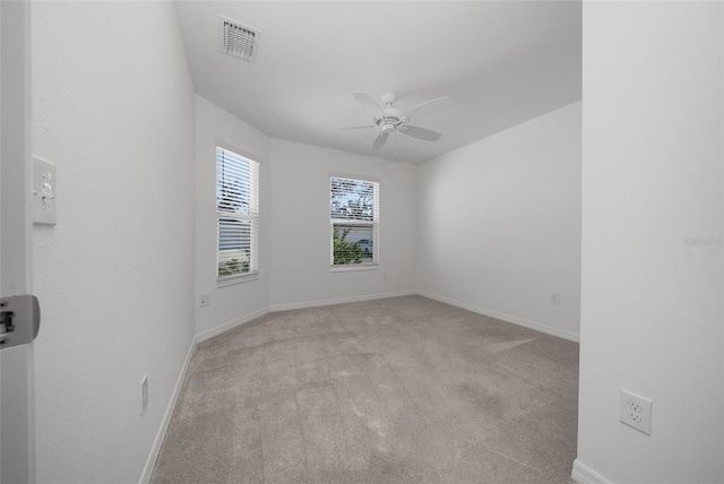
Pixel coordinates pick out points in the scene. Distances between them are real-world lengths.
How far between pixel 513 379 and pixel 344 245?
3.08 meters

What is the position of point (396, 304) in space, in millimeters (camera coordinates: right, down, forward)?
(569, 1036, 4348)

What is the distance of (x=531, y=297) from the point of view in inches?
130

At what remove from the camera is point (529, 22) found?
1746 millimetres

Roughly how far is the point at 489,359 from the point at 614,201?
1827mm

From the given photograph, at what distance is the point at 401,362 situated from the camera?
91.1 inches

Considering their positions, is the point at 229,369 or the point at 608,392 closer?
the point at 608,392

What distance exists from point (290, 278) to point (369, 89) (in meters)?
2.76

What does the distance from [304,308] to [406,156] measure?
121 inches

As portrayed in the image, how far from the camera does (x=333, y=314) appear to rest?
3738 millimetres

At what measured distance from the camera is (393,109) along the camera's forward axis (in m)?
2.54

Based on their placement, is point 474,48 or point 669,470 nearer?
point 669,470

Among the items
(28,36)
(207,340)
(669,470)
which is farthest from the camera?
(207,340)

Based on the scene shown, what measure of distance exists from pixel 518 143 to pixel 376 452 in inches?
145

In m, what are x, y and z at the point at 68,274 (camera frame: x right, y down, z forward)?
(-0.77, 0.09, 0.70)

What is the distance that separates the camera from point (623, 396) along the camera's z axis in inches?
41.8

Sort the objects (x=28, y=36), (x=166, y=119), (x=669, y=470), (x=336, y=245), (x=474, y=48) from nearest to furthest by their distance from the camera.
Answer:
(x=28, y=36)
(x=669, y=470)
(x=166, y=119)
(x=474, y=48)
(x=336, y=245)

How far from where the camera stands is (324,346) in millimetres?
2646

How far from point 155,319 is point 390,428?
141 centimetres

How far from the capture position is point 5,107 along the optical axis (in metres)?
0.37

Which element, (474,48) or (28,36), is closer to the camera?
(28,36)

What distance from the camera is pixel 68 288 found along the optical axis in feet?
2.27

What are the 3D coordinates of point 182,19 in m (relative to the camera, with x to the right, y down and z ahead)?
(-1.22, -1.51, 1.79)
